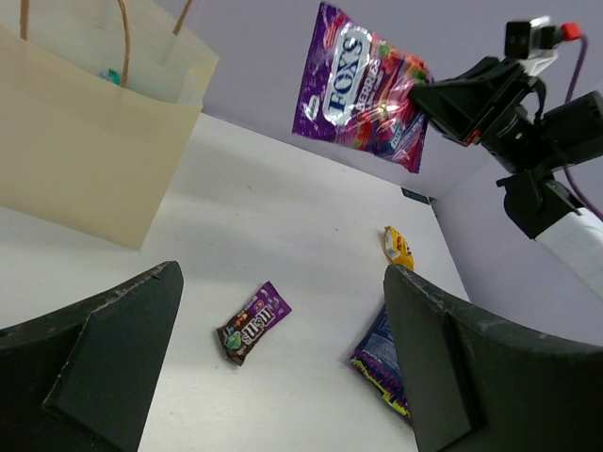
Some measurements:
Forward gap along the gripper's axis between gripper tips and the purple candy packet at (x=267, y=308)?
187 mm
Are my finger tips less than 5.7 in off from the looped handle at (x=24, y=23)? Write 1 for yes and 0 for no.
0
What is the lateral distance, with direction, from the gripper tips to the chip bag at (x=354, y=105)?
Right by 66 mm
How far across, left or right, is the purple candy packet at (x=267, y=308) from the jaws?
Left by 38 mm
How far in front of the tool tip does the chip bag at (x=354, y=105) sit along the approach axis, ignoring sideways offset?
261 mm
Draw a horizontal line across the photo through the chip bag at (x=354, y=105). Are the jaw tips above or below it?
Below
